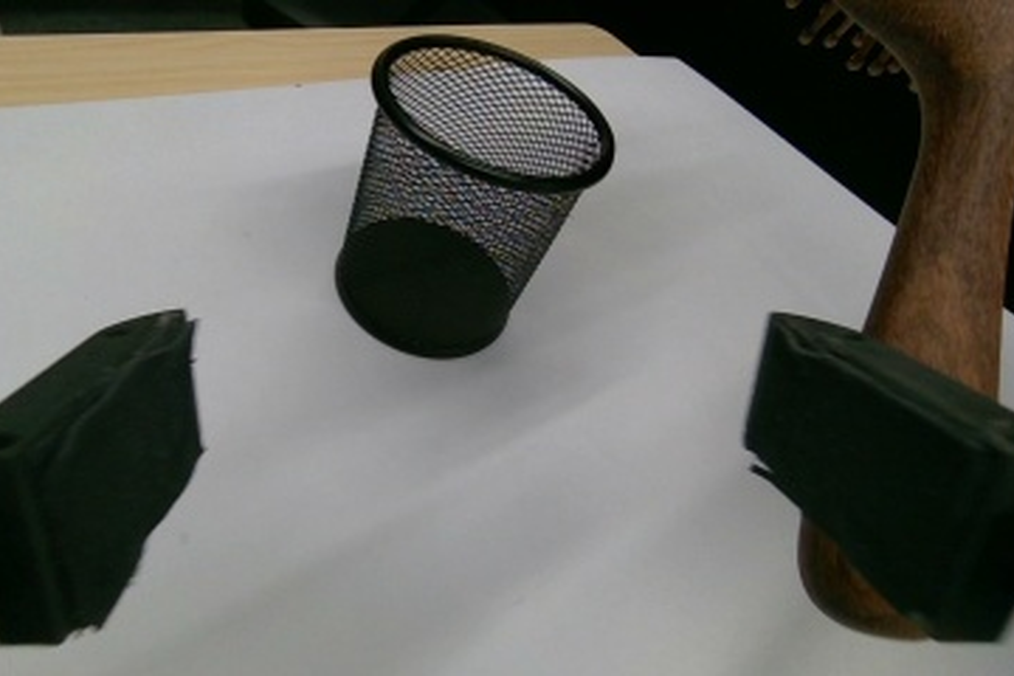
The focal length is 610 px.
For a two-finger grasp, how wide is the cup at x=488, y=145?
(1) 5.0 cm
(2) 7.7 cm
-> (2)
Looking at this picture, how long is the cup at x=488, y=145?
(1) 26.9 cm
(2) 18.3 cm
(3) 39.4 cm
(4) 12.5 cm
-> (4)
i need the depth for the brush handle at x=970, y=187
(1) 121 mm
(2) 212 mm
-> (1)
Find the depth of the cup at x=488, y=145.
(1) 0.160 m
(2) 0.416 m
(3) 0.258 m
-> (3)
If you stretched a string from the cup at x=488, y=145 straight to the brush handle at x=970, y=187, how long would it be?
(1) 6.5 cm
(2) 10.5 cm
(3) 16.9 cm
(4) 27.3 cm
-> (3)
